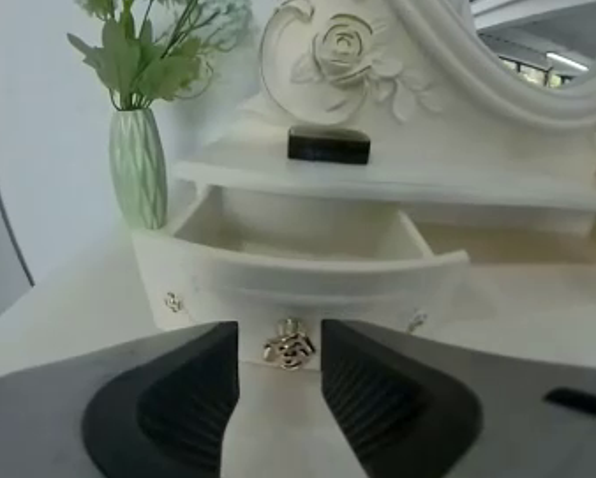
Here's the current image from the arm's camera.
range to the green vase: 0.212 m
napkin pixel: not in frame
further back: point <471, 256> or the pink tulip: not in this picture
